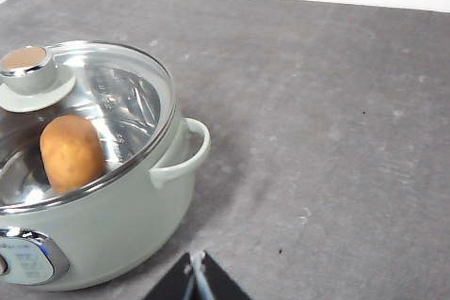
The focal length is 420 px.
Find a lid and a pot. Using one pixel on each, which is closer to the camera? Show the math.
Lid: pixel (48, 125), depth: about 42.6 cm
Pot: pixel (104, 228), depth: about 35.0 cm
Depths: 35.0 < 42.6
Answer: pot
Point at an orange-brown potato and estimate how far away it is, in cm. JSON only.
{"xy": [72, 151], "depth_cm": 40.7}
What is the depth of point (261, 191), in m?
0.477
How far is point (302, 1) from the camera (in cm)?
77.1
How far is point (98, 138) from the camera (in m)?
0.443
